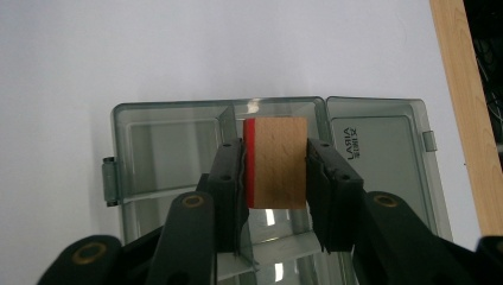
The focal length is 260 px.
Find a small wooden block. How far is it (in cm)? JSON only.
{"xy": [274, 134], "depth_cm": 8.3}
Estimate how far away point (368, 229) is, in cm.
6.2
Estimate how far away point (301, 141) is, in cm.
8.4
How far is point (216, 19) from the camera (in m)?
0.203
